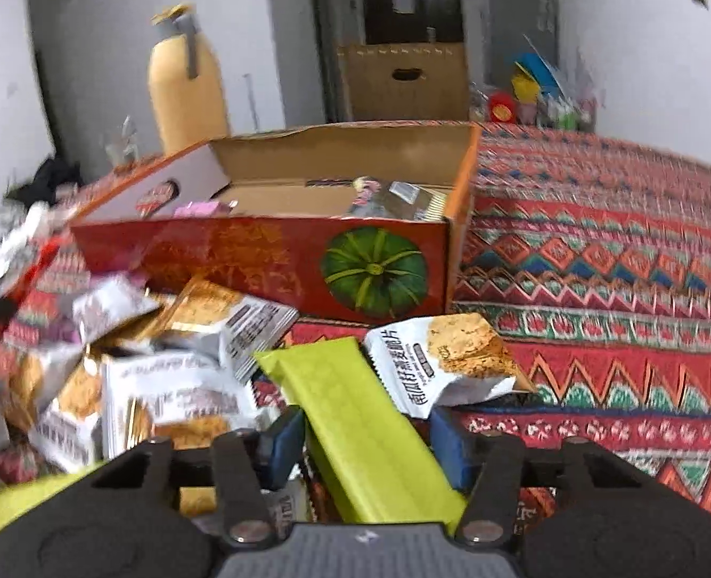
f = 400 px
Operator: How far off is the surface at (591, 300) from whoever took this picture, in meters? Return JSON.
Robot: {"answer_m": 0.230}
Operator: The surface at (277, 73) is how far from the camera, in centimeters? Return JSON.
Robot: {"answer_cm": 254.8}
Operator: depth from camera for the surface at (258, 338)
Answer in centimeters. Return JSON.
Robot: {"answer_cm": 21.5}
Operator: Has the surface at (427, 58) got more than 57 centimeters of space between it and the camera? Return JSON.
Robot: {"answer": true}
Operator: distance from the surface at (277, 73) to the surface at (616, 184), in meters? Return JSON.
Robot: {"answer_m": 2.729}
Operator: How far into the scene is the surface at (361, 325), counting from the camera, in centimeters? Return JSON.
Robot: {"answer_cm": 23.4}
